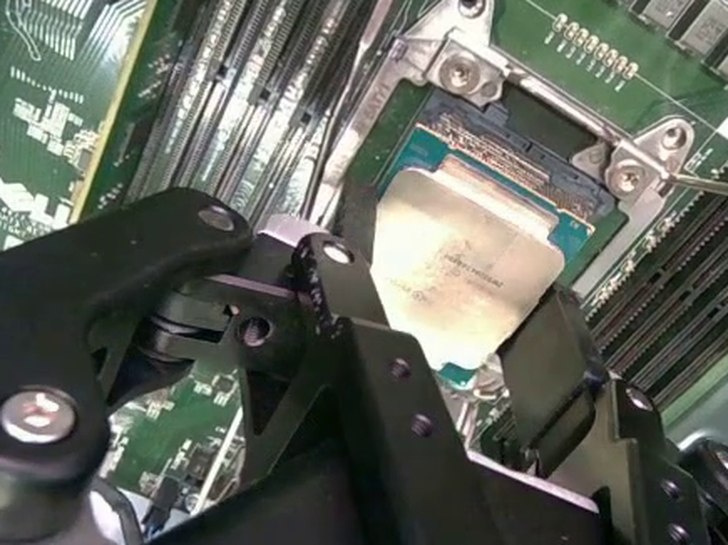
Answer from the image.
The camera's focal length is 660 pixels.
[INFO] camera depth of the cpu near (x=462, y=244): 0.143 m.
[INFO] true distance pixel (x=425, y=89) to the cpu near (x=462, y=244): 0.038 m.
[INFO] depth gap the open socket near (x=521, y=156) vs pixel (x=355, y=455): 0.079 m.
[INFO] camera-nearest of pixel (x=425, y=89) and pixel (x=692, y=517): Pixel (x=692, y=517).
